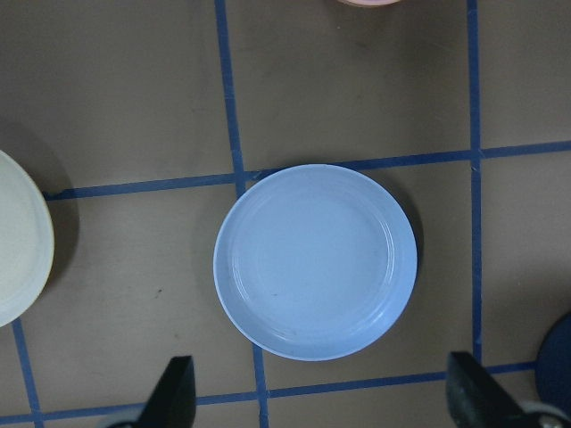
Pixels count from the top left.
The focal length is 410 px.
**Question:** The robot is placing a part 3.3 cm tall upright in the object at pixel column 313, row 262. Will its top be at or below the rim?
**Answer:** no

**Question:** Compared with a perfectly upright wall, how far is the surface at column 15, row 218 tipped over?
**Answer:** approx. 88°

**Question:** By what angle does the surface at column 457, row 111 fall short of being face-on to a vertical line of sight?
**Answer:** approx. 0°

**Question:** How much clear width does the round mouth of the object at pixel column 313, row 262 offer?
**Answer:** approx. 19.3 cm

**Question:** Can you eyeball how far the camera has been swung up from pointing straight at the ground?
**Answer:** approx. 10°

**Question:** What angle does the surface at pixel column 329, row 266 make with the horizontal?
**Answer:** approx. 0°

